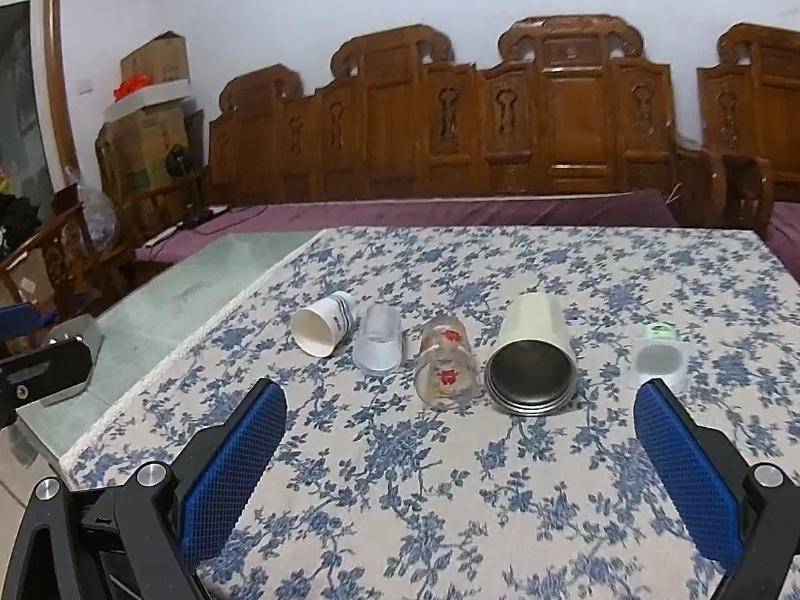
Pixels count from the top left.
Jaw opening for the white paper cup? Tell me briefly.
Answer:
66 millimeters or so.
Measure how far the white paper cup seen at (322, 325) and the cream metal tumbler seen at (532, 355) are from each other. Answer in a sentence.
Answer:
The distance is about 268 millimeters.
